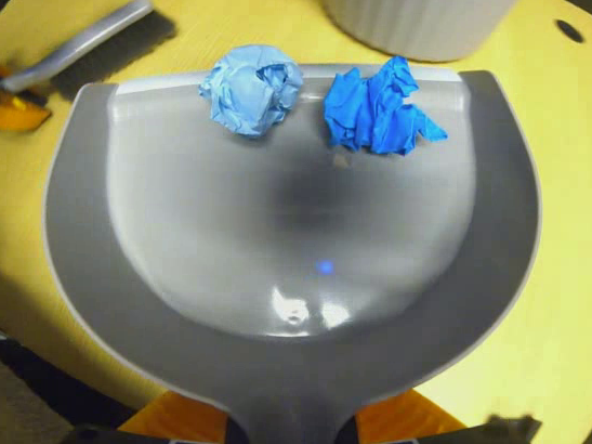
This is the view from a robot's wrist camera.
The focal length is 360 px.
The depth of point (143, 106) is 14 cm.
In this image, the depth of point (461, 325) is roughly 10 cm.
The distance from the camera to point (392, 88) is 12 cm.
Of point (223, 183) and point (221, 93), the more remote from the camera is point (223, 183).
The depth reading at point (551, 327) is 15 cm.
